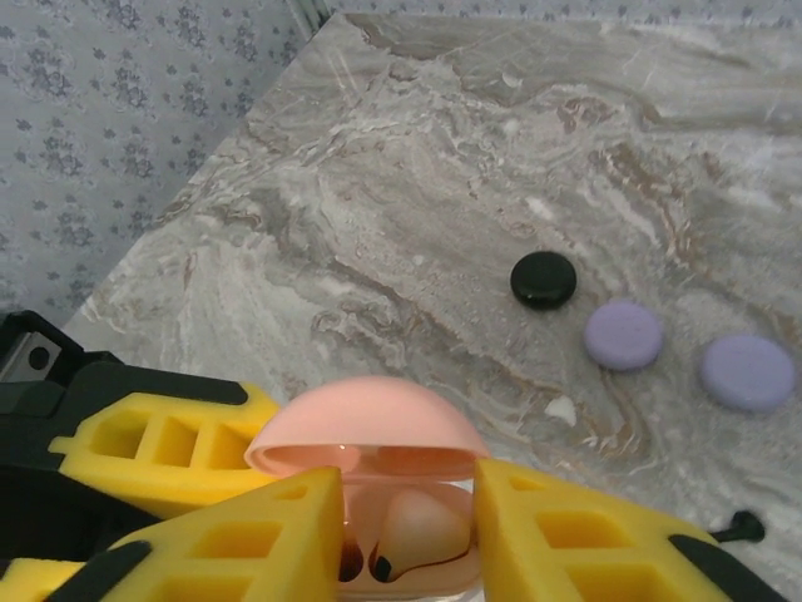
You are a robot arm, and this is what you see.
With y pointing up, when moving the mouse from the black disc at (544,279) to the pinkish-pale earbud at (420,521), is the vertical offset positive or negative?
Negative.

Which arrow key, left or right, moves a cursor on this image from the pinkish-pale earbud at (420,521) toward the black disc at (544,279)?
Right.

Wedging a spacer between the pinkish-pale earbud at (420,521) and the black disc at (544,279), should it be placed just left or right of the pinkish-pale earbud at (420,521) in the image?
Right.

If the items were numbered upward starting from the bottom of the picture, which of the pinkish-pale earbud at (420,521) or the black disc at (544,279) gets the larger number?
The black disc.

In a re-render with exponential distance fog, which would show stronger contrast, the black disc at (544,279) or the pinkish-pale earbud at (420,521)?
The pinkish-pale earbud.

